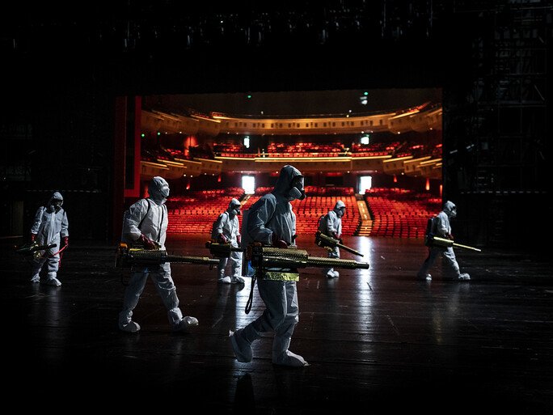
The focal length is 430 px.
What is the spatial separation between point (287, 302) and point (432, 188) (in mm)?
31365

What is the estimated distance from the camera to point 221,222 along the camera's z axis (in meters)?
7.93

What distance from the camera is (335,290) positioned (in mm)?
7075

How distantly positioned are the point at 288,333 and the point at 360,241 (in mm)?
15814

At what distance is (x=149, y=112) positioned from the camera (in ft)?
95.9

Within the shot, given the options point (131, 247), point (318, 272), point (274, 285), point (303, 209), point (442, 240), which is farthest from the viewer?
point (303, 209)

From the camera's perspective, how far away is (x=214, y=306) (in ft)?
18.8

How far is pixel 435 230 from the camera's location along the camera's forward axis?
809 centimetres

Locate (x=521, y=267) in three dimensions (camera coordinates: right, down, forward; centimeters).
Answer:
(580, 142, 1019)

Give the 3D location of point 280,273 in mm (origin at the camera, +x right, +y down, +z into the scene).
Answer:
(33, 496, 3215)

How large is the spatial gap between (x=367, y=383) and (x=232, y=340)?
1.09 m

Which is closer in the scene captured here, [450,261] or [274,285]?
[274,285]

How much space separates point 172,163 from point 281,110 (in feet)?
47.2

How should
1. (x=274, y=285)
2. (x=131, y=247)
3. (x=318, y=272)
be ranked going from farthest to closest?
(x=318, y=272) → (x=131, y=247) → (x=274, y=285)

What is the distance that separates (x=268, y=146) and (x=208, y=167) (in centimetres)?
679

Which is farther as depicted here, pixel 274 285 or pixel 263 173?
pixel 263 173

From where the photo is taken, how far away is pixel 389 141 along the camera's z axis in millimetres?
40002

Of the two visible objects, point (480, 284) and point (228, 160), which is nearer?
point (480, 284)

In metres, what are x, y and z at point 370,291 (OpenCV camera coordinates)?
(1.51, 1.35, 6.89)

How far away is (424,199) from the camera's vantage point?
30892mm

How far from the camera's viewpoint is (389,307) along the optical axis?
18.7 ft

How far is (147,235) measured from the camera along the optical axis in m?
4.42

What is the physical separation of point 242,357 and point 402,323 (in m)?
2.21
